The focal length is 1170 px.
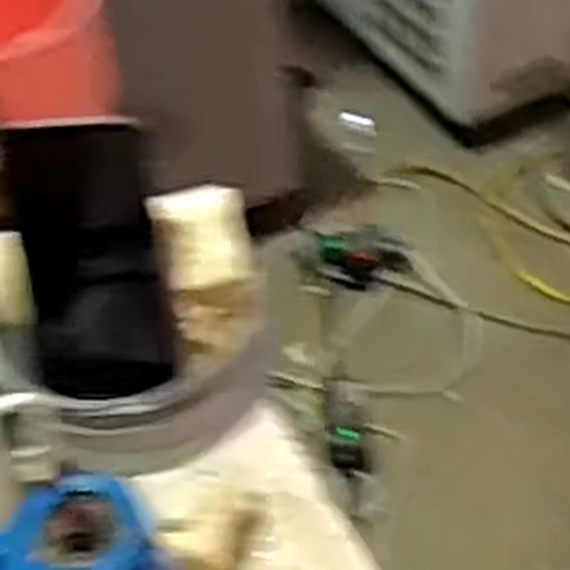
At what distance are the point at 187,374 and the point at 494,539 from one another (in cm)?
87.2

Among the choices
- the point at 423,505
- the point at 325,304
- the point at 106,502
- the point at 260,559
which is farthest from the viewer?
the point at 325,304

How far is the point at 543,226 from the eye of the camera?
68.66 inches

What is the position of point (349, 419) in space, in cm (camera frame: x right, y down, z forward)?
(8.6, 17.8, 153.3)

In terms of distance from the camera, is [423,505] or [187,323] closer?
[187,323]

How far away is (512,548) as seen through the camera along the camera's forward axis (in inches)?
56.25

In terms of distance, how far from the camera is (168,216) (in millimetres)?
647

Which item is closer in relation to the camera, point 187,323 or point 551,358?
point 187,323

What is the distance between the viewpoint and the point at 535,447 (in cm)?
151.4

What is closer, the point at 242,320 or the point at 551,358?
the point at 242,320

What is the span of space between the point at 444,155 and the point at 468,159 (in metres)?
0.04

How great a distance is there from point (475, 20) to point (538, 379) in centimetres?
53.6

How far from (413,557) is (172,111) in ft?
2.06

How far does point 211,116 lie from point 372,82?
0.47m

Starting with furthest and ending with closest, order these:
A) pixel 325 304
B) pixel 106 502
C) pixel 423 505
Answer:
pixel 325 304 → pixel 423 505 → pixel 106 502

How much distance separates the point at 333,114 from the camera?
192.9cm

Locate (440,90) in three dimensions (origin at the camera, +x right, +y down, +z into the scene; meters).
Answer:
(0.244, -0.304, 1.823)

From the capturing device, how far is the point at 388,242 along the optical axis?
65.73 inches

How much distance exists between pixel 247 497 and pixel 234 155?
3.126 ft

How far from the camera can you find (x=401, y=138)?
1.88 meters

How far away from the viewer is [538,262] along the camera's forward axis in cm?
169.3

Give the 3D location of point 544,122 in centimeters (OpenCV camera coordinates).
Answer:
(41.2, -25.8, 183.0)

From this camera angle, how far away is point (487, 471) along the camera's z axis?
1482 mm
